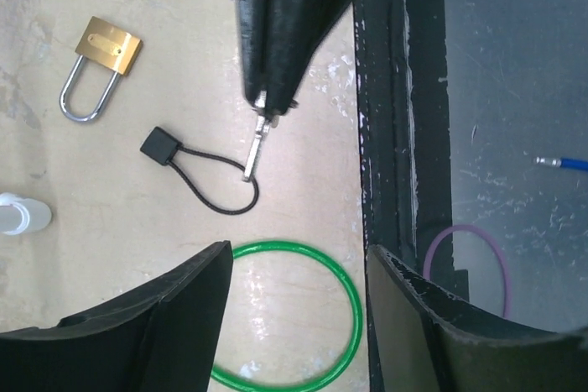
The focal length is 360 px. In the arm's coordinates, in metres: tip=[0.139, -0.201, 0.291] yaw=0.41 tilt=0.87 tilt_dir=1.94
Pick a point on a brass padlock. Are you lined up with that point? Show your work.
Brass padlock: at (99, 69)
Spot straight below the gripper: (294, 219)
Error right in the image ≈ -0.223 m
Error up in the image ≈ 0.170 m
Image right, in the arm's axes = (cos(yaw), sin(yaw)) = (cos(0.41), sin(0.41)) = (0.917, 0.399)
Image up, in the arm's axes = (-sin(yaw), cos(yaw)) = (-0.399, 0.917)
Move = error right × image right + error up × image up = -0.223 × (0.917, 0.399) + 0.170 × (-0.399, 0.917) = (-0.272, 0.067) m
Goal = tip + move = (0.139, -0.201) + (-0.272, 0.067) = (-0.133, -0.134) m
Length of the move = √((-0.272)² + 0.067²) = 0.280 m
Lined up (within 0.02 m)? 0.280 ≥ 0.02, so no
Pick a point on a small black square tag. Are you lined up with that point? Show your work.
Small black square tag: at (157, 144)
Spot straight below the gripper: (294, 219)
Error right in the image ≈ -0.150 m
Error up in the image ≈ 0.083 m
Image right, in the arm's axes = (cos(yaw), sin(yaw)) = (cos(0.41), sin(0.41)) = (0.917, 0.399)
Image up, in the arm's axes = (-sin(yaw), cos(yaw)) = (-0.399, 0.917)
Move = error right × image right + error up × image up = -0.150 × (0.917, 0.399) + 0.083 × (-0.399, 0.917) = (-0.171, 0.016) m
Goal = tip + move = (0.139, -0.201) + (-0.171, 0.016) = (-0.032, -0.185) m
Length of the move = √((-0.171)² + 0.016²) = 0.172 m
Lined up (within 0.02 m)? 0.172 ≥ 0.02, so no
